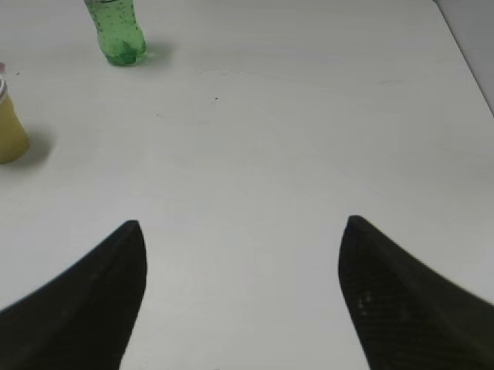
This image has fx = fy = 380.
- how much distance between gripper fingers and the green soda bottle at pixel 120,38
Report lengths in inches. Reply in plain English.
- The green soda bottle at pixel 120,38 sits 17.3 inches from the gripper's fingertips.
